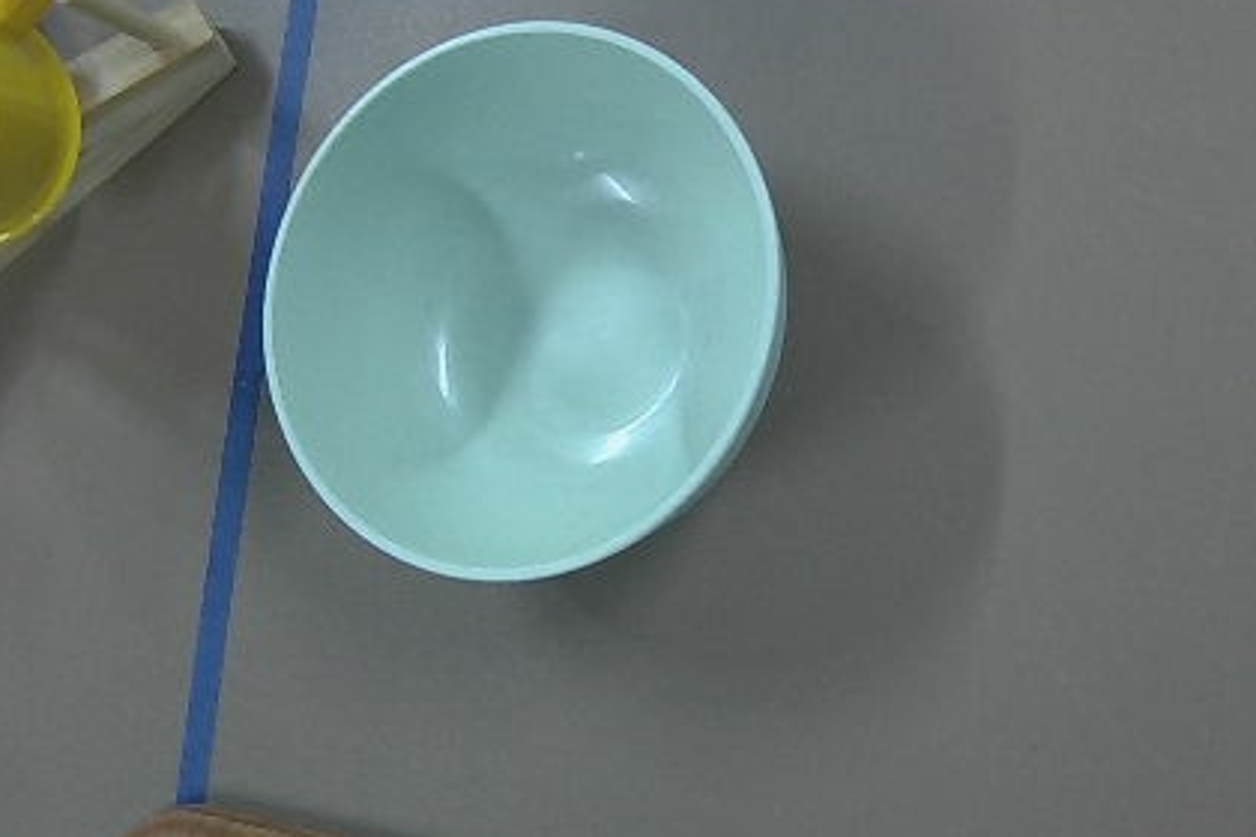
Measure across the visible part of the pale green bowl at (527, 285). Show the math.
Actual span ≈ 13.4 cm
Opposite edges: (523, 25), (523, 578)
Span in the image = 578 - 25 = 553 px
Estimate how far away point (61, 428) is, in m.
0.432
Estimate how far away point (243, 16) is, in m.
0.436
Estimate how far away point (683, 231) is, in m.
0.371
